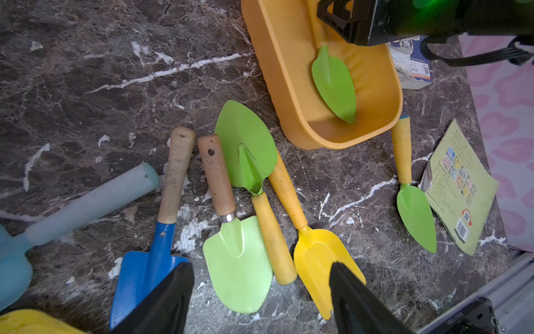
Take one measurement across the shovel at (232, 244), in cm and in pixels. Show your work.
Physical size ≈ 19.1 cm
Opposite edges: (201, 137), (252, 312)
Size in the image = √((252 - 201)² + (312 - 137)²) = 182 px
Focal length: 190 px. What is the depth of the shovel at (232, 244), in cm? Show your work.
Depth = focal length · physical size / size in the image = 190 · 19.1 / 182 = 19.9 cm
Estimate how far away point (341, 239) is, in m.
0.267
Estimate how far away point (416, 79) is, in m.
0.318
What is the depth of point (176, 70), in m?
0.220
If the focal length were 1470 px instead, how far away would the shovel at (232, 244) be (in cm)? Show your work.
Depth = focal length · physical size / size in the image = 1470 · 19.1 / 182 = 154.3 cm
